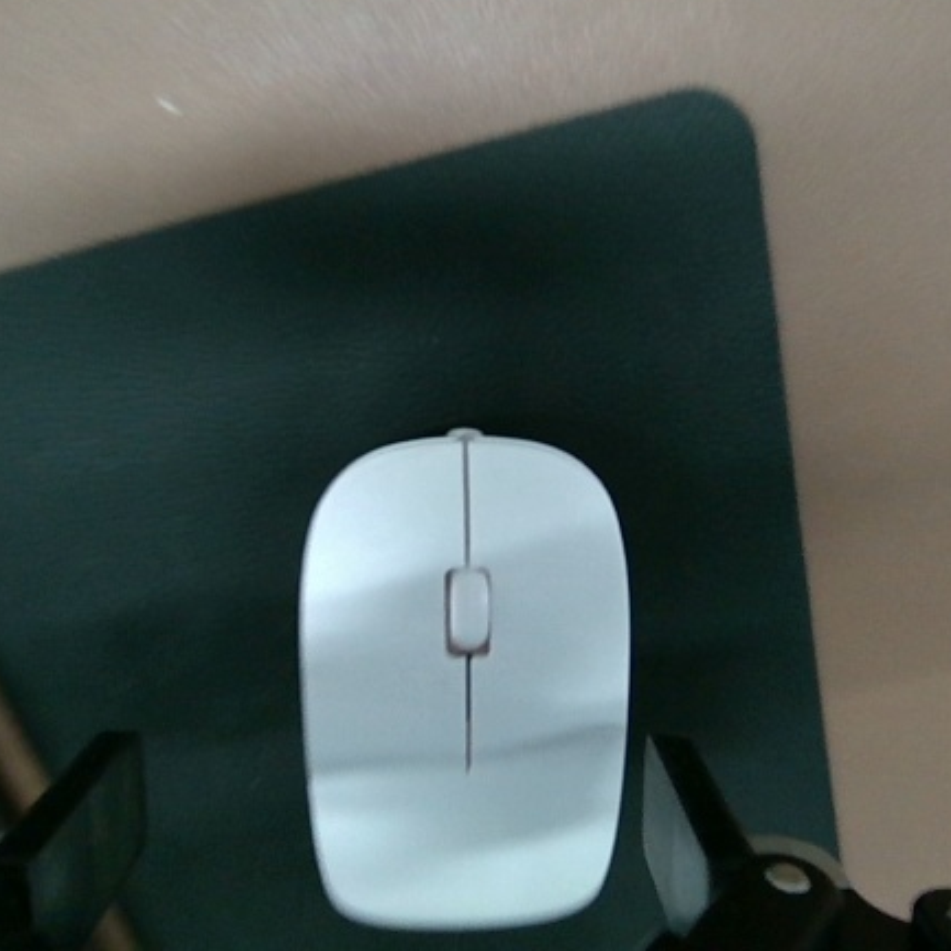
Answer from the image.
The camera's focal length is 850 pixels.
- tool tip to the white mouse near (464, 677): 1.1 inches
